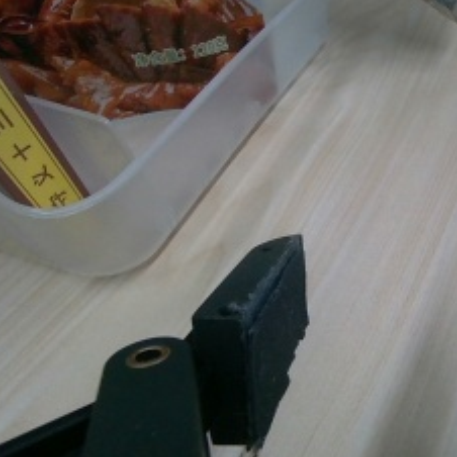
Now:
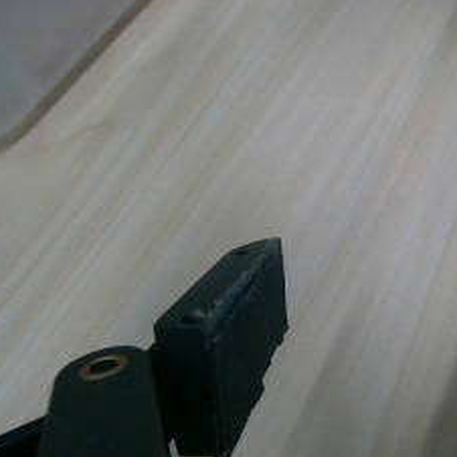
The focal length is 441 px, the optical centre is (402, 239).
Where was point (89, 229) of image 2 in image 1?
hidden
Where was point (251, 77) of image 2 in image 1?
[334, 206]
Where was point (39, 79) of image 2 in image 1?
[174, 215]
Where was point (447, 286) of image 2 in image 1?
out of view
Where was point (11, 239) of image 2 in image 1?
hidden
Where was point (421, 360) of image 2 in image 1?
out of view
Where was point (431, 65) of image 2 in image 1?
out of view
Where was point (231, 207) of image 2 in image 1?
[327, 319]
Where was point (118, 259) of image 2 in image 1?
hidden
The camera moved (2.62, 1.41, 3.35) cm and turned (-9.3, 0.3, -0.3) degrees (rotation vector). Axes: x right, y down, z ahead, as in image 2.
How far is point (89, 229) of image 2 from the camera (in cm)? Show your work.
In image 1: hidden, so can't triangulate
Depth by eye ~ 14.0 cm
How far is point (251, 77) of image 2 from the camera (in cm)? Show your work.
In image 1: (334, 206)
Lens distortion: small
Corrected for the turn = (334, 206) rotated by (9.3, -0.3, 0.3) degrees = (330, 132)
Shift in x = 330 - 251 = 79 px
Pixels from centre = 330 - 402 = -72 px
Depth = (focal length * move right - pixels from centre * move ahead) / shift = (441 * 2.62 - (-72) * 3.35) / 79 = (1155.42 - (-241.2)) / 79 = 1396.62 / 79 = 17.7 cm
